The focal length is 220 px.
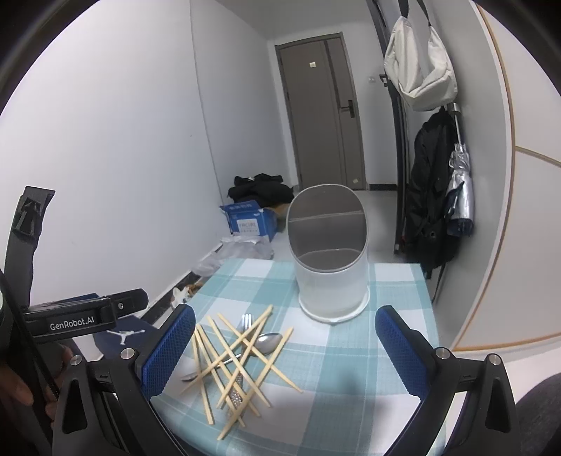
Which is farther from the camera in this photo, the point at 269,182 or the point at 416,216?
the point at 269,182

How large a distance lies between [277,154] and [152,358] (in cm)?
249.0

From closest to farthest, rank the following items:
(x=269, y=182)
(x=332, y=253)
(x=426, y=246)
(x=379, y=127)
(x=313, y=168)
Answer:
(x=332, y=253), (x=426, y=246), (x=269, y=182), (x=379, y=127), (x=313, y=168)

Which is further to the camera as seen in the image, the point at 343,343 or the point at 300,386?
the point at 343,343

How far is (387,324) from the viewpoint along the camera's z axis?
90 millimetres

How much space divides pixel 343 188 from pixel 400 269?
0.635 ft

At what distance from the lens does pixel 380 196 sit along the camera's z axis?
7.099 ft

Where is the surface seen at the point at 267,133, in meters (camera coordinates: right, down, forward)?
(-0.209, -1.170, 2.064)

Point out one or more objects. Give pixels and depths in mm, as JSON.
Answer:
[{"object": "utensil holder", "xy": [331, 281], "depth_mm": 281}]

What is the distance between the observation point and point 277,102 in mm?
2247

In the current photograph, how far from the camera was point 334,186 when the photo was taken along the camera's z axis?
324 millimetres

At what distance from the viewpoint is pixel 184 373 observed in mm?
238

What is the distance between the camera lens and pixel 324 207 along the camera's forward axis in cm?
30.7

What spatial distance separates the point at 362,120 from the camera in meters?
2.065

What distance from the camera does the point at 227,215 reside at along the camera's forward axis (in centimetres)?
151.5

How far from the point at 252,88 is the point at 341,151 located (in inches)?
48.77

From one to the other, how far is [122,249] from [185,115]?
0.870 metres

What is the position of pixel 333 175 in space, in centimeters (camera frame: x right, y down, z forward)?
(57.0, -84.5, 253.2)
